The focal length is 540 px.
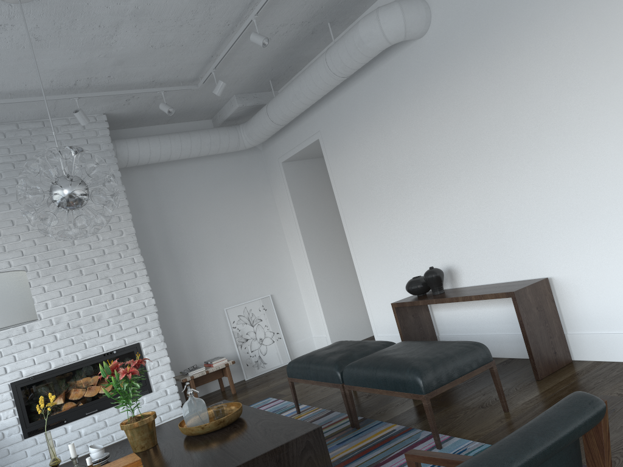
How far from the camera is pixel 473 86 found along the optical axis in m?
4.08

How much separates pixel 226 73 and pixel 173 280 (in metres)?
2.42

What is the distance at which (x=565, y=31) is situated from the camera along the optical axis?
11.2 ft

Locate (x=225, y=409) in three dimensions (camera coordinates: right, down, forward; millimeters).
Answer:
(-506, 1036, 3174)

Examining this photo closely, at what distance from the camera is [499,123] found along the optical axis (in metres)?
3.96

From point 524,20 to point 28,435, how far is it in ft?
17.2

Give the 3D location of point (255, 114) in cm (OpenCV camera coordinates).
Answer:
(-64, -137, 622)

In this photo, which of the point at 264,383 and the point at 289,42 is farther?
the point at 264,383

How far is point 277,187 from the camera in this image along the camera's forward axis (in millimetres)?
6981

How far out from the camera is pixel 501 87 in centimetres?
388

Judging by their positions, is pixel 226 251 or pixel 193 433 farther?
pixel 226 251

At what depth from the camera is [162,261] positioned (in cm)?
624

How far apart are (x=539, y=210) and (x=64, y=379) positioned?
14.4ft

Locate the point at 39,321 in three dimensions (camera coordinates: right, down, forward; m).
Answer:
(-2.53, 0.82, 5.01)

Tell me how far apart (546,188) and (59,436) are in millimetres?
4643

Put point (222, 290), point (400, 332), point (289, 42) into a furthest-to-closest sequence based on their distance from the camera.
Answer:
point (222, 290) > point (289, 42) > point (400, 332)

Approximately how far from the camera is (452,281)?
15.4 feet

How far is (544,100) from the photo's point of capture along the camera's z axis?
362cm

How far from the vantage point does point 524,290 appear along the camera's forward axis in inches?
146

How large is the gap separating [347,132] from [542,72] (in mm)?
2237

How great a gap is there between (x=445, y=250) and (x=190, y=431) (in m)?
2.67

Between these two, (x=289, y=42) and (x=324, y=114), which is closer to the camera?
(x=289, y=42)

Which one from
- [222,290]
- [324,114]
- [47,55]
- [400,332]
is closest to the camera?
[47,55]
